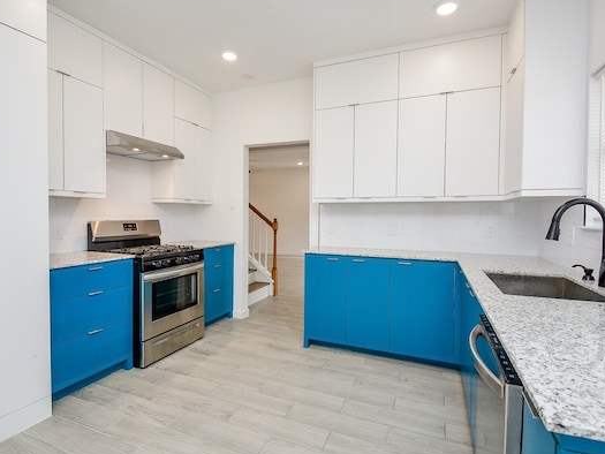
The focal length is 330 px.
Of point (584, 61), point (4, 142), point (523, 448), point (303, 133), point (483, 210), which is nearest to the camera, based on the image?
point (523, 448)

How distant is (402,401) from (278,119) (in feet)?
10.2

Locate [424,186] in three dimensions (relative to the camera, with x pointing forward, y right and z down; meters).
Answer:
(3.01, 1.10, -0.37)

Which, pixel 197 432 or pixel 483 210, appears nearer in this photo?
pixel 197 432

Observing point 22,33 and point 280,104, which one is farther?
point 280,104

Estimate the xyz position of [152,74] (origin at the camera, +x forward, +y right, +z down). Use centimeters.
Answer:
(333, -152, -155)

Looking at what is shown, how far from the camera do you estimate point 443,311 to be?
2.76 meters

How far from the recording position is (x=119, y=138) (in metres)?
2.80

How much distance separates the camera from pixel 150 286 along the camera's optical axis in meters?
2.77

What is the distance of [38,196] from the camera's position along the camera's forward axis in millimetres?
1977

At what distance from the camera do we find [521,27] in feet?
7.60

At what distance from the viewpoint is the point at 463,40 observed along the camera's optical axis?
2.87 meters

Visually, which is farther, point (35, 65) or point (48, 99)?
point (48, 99)

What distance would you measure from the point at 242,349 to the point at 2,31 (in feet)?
9.30

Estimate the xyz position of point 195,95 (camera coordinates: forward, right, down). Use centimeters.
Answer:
(392, -128, -157)

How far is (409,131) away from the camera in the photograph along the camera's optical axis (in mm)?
3047

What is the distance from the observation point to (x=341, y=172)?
3291mm

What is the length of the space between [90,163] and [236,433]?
2.35m

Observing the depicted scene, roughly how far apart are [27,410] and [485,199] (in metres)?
3.57

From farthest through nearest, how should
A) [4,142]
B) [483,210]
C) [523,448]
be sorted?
[483,210] > [4,142] > [523,448]

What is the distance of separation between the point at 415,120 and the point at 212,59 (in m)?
2.07

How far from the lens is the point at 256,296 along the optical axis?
15.8 ft

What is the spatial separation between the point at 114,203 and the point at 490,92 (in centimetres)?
358
